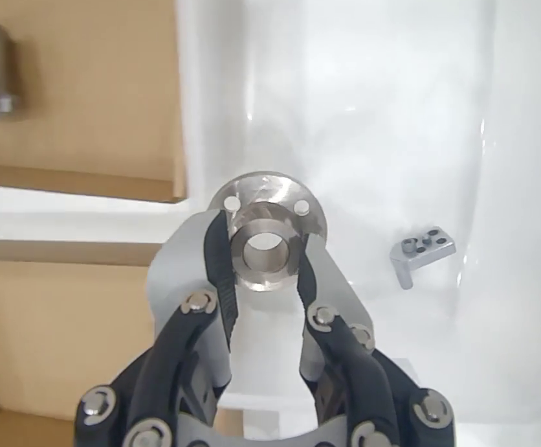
how far away is pixel [54, 280] from the camera in this shot
Use cm.
=> 25.3 centimeters
Judge whether pixel [421, 129] lies more than 10 centimeters away from the camera. (Y/N)
=> Y
farther from camera: pixel [301, 190] or pixel [39, 167]?
=> pixel [39, 167]
Is the camera more than 4 centimeters away from pixel [422, 401]? (Y/N)
=> Y
depth from camera for pixel [2, 6]
Use cm.
=> 22.5 centimeters
From this vantage point, how far off is pixel [535, 292]? Use cm.
=> 24.3 centimeters
Q: distance between pixel [39, 167] and pixel [535, 292]? Use cm.
=> 41.9 centimeters
